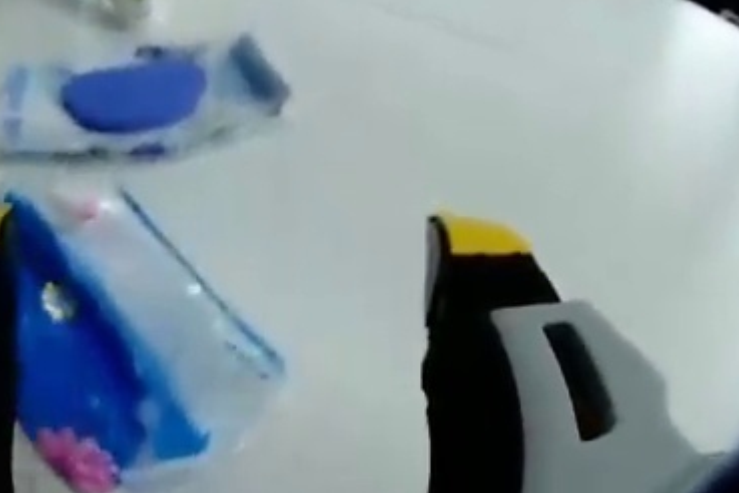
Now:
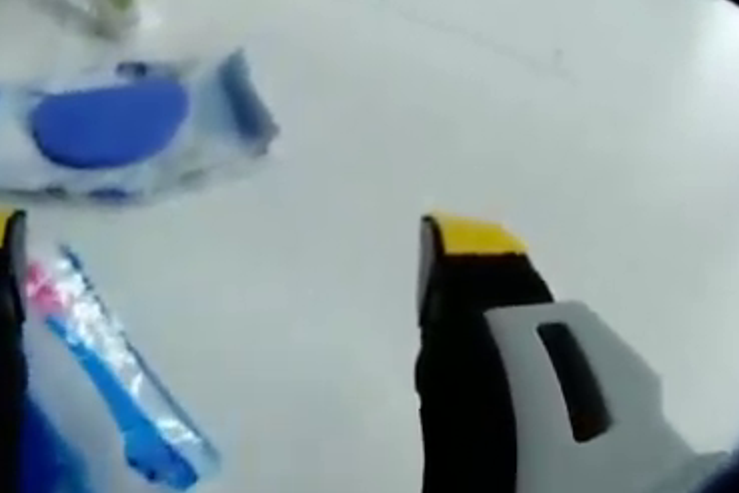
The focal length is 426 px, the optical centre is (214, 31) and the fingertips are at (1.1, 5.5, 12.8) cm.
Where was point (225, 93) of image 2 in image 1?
[238, 67]
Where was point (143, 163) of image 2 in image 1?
[171, 126]
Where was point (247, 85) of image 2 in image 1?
[258, 59]
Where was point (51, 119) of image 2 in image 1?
[80, 93]
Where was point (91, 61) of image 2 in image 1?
[108, 46]
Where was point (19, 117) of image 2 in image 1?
[50, 92]
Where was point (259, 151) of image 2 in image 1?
[275, 111]
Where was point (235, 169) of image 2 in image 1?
[256, 127]
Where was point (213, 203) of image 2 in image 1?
[238, 160]
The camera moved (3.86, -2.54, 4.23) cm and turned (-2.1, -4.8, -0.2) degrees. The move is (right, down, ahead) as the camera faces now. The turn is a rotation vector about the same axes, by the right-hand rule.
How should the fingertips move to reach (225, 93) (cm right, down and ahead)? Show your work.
Same point in image 1: (238, 67)
Lens distortion: small
Corrected for the turn = (238, 67) rotated by (2.1, 4.8, 0.2) degrees = (274, 52)
Disparity in x = 274 - 225 = 49 px
Pixels from centre = 274 - 214 = 60 px
Depth = (focal length × move right - pixels from centre × move ahead) / disparity = (426 × 3.86 - 60 × 4.23) / 49 = (1644.36 - 253.8) / 49 = 1390.56 / 49 = 28.4 cm
Right of the camera = (x - centre x) × depth / focal length = (225 - 214) × 28.4 / 426 = 0.7 cm
Down from the camera = (y - centre y) × depth / focal length = (93 - 31) × 28.4 / 426 = 4.1 cm
Offset = (right, down, depth) - fingertips = (0.7, 4.1, 28.4) - (1.1, 5.5, 12.8) = (-0.4, -1.4, 15.6) cm
Between the fingers? no
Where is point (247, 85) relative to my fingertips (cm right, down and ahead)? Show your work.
Same point in image 1: (258, 59)
Lens distortion: small
Corrected for the turn = (258, 59) rotated by (2.1, 4.8, 0.2) degrees = (294, 44)
Disparity in x = 294 - 247 = 47 px
Pixels from centre = 294 - 214 = 80 px
Depth = (focal length × move right - pixels from centre × move ahead) / disparity = (426 × 3.86 - 80 × 4.23) / 47 = (1644.36 - 338.4) / 47 = 1305.96 / 47 = 27.8 cm
Right of the camera = (x - centre x) × depth / focal length = (247 - 214) × 27.8 / 426 = 2.2 cm
Down from the camera = (y - centre y) × depth / focal length = (85 - 31) × 27.8 / 426 = 3.5 cm
Offset = (right, down, depth) - fingertips = (2.2, 3.5, 27.8) - (1.1, 5.5, 12.8) = (1.1, -2.0, 15.0) cm
Between the fingers? no
